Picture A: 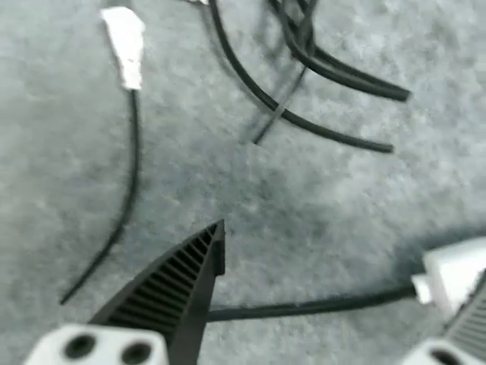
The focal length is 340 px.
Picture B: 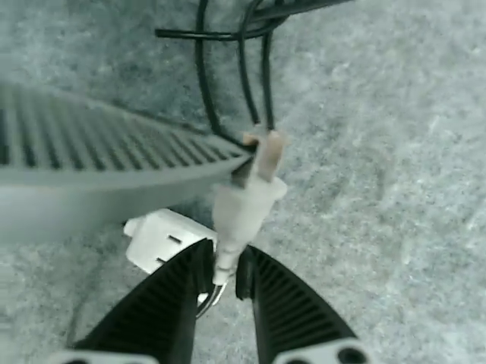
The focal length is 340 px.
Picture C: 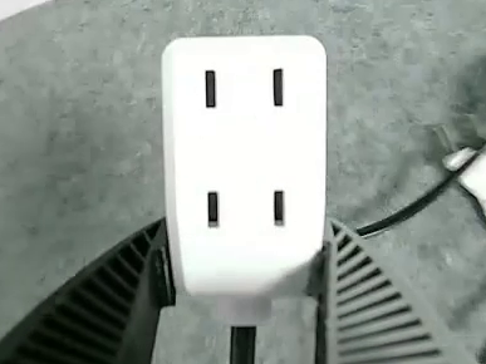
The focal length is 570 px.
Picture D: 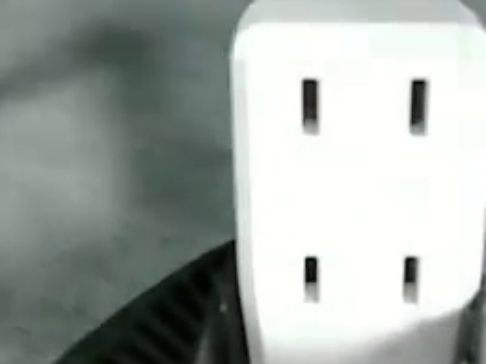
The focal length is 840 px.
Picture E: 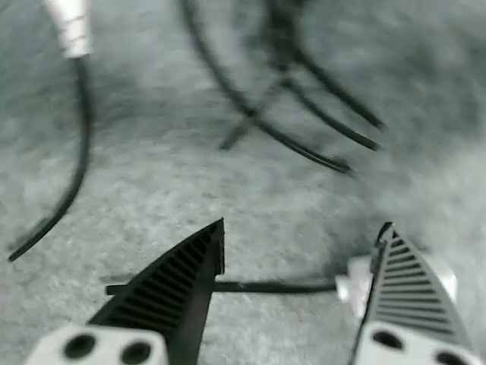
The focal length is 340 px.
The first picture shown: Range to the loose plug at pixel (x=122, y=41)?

6.8 inches

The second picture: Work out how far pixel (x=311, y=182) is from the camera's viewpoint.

6.9 inches

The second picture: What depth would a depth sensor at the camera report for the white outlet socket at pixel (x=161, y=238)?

6.2 inches

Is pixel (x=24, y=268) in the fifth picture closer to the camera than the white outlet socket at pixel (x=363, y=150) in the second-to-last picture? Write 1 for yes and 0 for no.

0

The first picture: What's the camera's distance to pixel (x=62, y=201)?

7.6 inches

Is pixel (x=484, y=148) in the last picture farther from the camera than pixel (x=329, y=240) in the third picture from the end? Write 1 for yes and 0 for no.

1

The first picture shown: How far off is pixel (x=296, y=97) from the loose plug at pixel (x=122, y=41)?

3.6 inches

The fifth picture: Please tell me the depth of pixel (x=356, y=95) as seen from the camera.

6.2 inches

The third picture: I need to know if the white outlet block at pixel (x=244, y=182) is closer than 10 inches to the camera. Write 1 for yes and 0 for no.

1

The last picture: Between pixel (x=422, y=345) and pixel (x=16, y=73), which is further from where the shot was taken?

pixel (x=16, y=73)

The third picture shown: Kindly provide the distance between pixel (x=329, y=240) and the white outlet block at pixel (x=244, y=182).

0.9 inches

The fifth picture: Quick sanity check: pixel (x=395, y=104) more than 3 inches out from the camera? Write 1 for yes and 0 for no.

1

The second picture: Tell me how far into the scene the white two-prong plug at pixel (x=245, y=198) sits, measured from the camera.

3.9 inches

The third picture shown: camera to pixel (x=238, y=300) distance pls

4.8 inches

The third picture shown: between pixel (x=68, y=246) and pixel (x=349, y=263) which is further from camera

pixel (x=68, y=246)

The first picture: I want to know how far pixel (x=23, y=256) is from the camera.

7.8 inches

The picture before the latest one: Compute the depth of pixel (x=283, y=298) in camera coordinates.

4.5 inches

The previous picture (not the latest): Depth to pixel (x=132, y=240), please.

6.4 inches

